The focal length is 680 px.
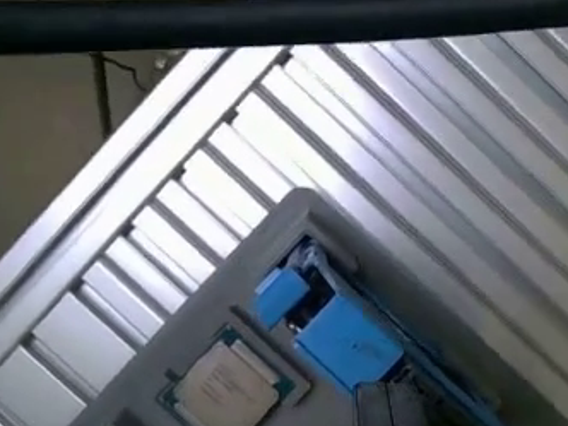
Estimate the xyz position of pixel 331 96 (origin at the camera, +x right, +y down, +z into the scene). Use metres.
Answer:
(0.025, -0.060, 0.348)

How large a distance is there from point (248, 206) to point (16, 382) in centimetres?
15.5

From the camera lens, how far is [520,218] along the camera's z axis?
1.122 ft

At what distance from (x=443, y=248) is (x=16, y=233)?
1.072m

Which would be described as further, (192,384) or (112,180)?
(112,180)

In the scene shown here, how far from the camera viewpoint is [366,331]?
0.189 meters

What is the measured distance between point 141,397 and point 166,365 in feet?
0.071

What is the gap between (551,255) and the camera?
0.342m

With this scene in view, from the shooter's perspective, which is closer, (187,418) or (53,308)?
(187,418)

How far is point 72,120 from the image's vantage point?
1.240 m

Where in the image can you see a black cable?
(300, 12)

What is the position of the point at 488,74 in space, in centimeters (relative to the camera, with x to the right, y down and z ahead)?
(10.5, -7.1, 34.0)

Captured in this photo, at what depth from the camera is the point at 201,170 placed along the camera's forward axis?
0.354 metres

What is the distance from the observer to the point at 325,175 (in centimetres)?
34.9

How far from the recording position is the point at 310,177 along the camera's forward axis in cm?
35.0

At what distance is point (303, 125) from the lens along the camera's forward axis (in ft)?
1.145
